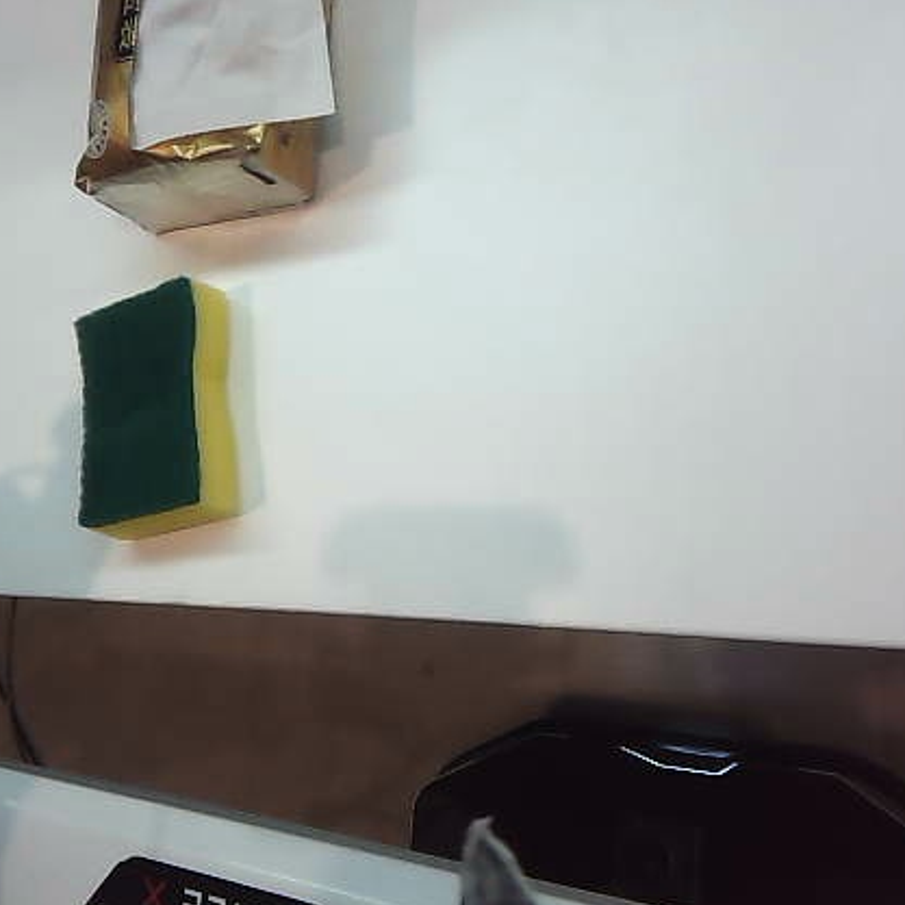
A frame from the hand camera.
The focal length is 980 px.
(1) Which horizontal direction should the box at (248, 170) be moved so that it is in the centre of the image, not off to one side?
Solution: right
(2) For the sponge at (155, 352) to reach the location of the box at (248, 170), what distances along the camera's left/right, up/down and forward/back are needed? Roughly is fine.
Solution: 0.04 m right; 0.07 m up; 0.03 m back
